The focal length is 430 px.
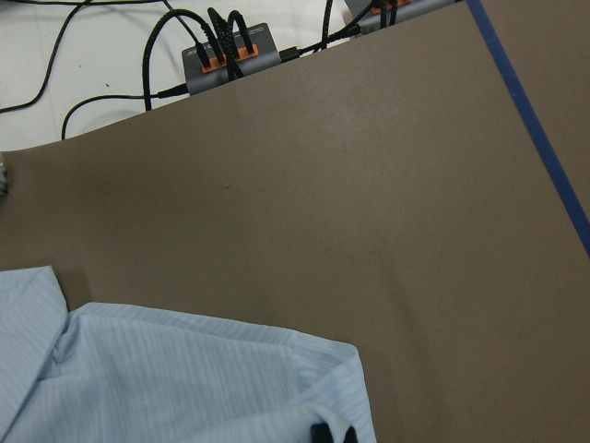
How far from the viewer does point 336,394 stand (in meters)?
0.25

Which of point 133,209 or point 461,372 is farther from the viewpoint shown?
point 133,209

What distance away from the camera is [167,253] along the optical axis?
0.972 ft

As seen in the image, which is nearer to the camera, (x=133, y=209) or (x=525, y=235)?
(x=525, y=235)

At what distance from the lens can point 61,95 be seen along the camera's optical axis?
1.501 feet

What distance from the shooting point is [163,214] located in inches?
11.94

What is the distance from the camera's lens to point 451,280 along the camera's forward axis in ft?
0.90

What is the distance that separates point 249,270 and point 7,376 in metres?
0.17

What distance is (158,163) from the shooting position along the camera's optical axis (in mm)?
313

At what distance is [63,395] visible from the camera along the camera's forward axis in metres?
0.28

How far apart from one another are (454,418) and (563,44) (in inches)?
10.50

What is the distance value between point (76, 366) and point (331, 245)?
0.19m

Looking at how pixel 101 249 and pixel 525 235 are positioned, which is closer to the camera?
pixel 525 235

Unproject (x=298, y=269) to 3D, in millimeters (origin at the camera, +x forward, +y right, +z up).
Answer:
(285, 1, -33)

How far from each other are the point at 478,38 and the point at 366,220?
16.0cm

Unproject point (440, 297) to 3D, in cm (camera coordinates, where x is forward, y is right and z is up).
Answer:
(27.1, 9.1, -4.9)

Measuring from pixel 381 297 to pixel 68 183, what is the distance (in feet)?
0.79

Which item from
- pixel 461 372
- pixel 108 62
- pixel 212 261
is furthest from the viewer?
pixel 108 62

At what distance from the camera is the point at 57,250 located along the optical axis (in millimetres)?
304

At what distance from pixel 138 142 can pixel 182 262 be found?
0.10m

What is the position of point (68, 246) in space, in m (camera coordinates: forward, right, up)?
(0.304, -0.162, -0.019)

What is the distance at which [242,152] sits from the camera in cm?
30.9

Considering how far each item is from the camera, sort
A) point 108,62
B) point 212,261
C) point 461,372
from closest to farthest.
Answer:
point 461,372 → point 212,261 → point 108,62
